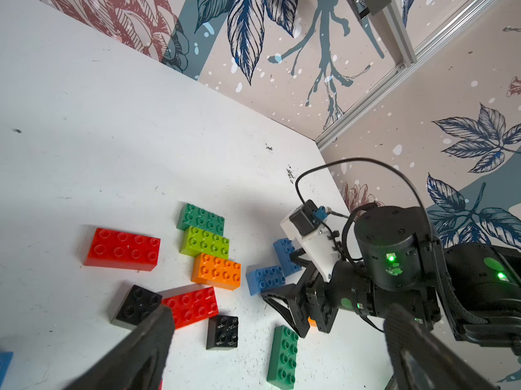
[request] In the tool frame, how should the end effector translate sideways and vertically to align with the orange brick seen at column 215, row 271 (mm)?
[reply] left: 82 mm and down: 132 mm
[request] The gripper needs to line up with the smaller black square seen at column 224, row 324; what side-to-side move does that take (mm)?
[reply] left: 65 mm
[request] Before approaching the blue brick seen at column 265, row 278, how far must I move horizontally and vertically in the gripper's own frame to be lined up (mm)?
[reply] left: 21 mm and down: 190 mm
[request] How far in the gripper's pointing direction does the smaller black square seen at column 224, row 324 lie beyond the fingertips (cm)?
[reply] about 10.6 cm
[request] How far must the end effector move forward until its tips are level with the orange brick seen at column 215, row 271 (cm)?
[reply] about 15.1 cm
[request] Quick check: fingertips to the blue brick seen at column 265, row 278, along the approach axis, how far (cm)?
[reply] about 19.4 cm
